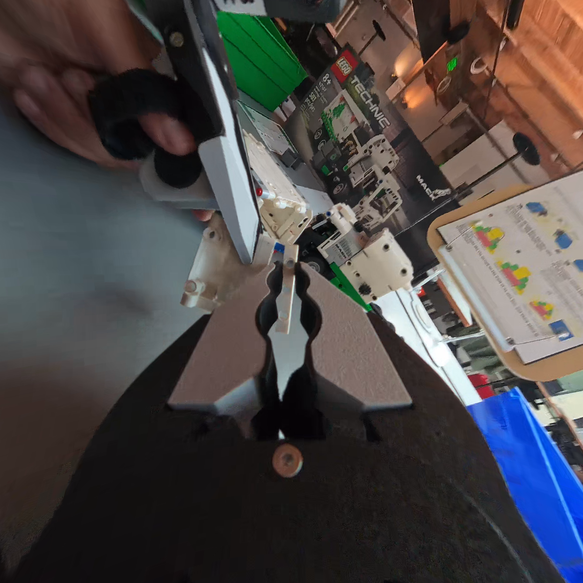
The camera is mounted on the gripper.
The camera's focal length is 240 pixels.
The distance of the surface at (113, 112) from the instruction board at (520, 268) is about 609 millimeters.
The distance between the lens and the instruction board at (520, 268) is 451 millimeters.
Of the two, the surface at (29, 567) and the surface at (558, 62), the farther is the surface at (558, 62).
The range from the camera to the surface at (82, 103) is 128 millimeters.
